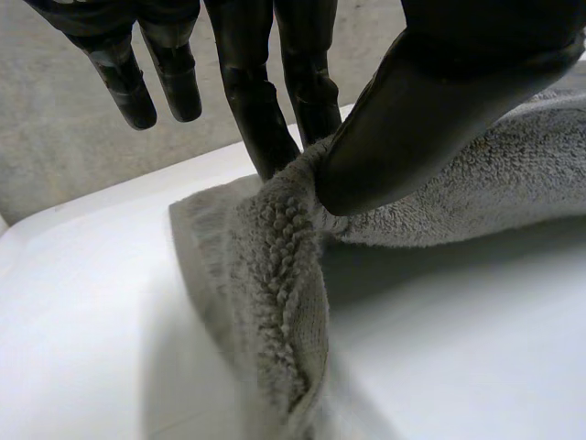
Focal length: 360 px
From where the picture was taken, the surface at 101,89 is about 575 mm away.
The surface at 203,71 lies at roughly 618 mm from the camera.
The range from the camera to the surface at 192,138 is 653 mm.
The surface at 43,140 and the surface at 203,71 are 283 mm apart.
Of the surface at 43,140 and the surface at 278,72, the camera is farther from the surface at 278,72.
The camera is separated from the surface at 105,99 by 582 mm.
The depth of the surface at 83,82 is 563 mm.
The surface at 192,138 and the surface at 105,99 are 150 mm apart.
